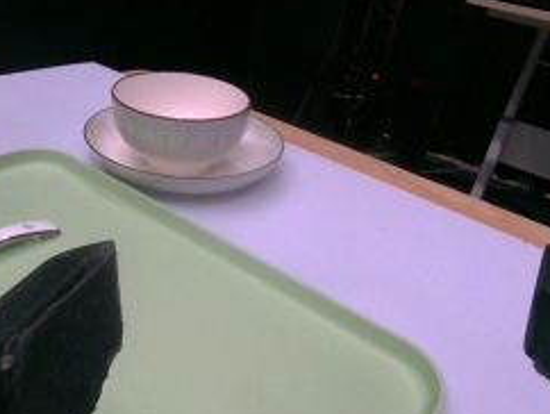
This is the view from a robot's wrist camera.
Does the bowl have a width larger than 0.15 m?
A: Yes B: No
B
What is the Euclidean distance between the saucer at pixel column 253, row 158 and the tray at pixel column 269, row 406?
A: 0.262 m B: 0.563 m
A
Which of the bowl or the tray is the shorter distance from the camera?
A: the tray B: the bowl
A
